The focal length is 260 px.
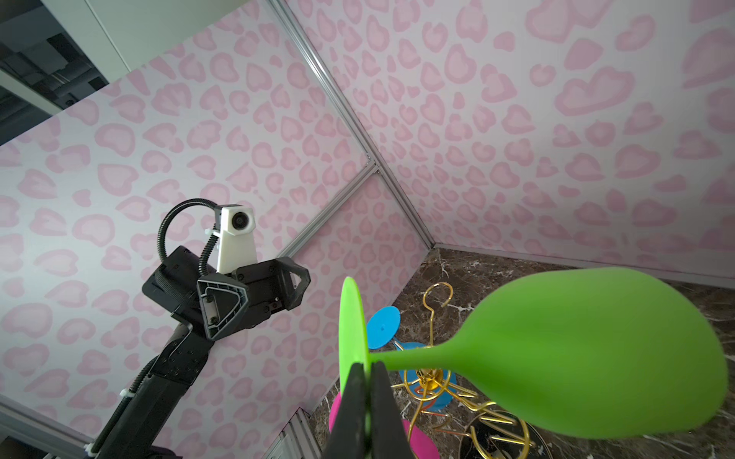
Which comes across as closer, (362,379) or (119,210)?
(362,379)

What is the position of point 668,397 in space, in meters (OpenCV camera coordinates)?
(0.117, 0.060, 0.098)

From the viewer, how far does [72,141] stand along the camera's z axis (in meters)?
0.564

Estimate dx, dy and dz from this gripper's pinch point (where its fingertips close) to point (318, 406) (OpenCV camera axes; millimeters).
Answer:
(-146, 462, 709)

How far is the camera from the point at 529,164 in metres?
0.573

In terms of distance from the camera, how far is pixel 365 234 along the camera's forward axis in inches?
37.16

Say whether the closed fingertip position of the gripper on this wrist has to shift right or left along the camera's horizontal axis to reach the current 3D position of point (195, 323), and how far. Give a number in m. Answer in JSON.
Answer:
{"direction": "left", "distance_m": 0.237}

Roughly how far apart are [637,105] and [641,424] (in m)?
0.501

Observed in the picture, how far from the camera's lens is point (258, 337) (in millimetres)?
776

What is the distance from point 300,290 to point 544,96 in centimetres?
53.2

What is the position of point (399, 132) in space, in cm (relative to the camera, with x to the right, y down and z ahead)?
(10.4, -28.2, 78.9)

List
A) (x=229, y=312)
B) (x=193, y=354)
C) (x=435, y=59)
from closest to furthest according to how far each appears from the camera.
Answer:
(x=229, y=312)
(x=193, y=354)
(x=435, y=59)

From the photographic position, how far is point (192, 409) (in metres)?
0.697

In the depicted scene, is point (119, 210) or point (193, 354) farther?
point (119, 210)

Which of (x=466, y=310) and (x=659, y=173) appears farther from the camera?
(x=466, y=310)

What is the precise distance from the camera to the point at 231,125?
0.715m

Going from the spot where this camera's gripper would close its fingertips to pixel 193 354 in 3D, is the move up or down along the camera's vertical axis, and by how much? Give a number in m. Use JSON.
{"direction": "down", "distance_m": 0.109}

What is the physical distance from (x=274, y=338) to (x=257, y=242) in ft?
0.937

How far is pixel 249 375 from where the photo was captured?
30.15 inches

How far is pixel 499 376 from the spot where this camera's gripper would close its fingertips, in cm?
5.9

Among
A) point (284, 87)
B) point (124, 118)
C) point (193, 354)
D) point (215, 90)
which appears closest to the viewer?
point (193, 354)

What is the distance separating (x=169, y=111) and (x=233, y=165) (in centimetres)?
17.9

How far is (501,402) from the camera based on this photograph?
11.2cm

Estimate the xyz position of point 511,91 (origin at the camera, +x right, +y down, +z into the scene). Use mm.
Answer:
(287, -256, 505)

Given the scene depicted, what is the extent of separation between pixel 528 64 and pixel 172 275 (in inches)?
25.56

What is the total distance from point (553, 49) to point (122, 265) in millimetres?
980

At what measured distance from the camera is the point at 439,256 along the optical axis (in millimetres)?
957
